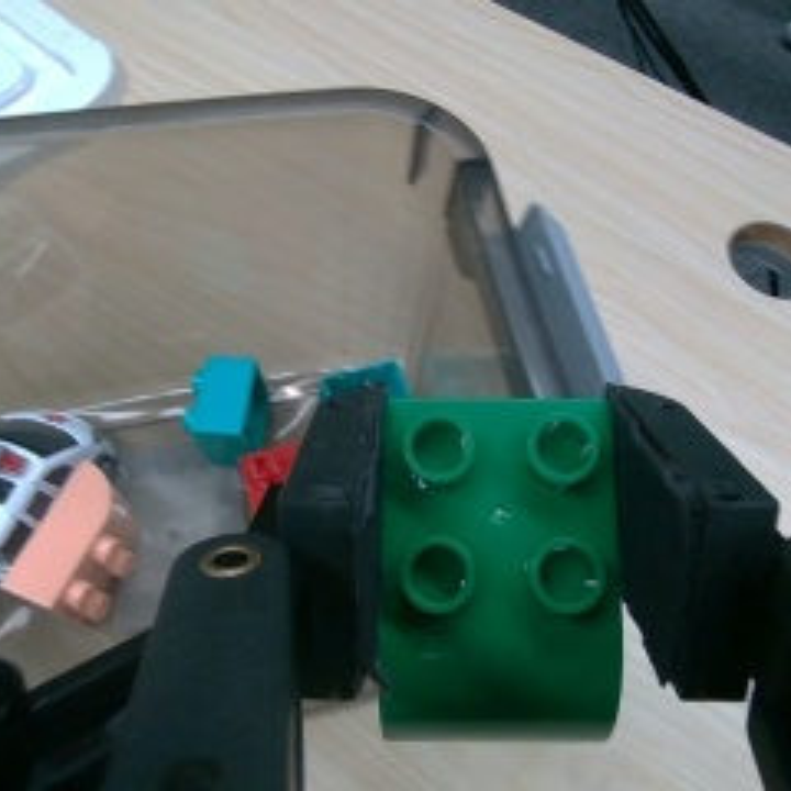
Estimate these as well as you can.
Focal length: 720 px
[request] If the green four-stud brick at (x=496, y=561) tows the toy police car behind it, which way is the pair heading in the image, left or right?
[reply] right
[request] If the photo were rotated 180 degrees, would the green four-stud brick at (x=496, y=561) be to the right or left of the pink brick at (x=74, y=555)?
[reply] left
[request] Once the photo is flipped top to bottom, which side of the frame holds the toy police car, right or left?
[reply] left
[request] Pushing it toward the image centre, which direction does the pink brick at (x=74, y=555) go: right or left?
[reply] right
